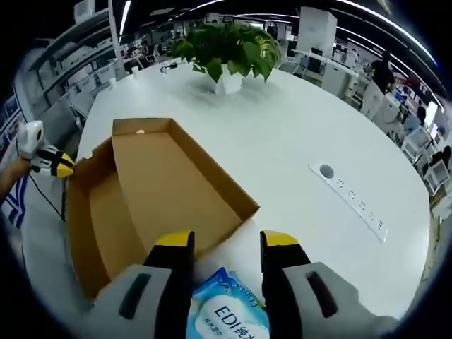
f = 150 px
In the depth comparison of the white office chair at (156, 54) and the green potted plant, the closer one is the green potted plant.
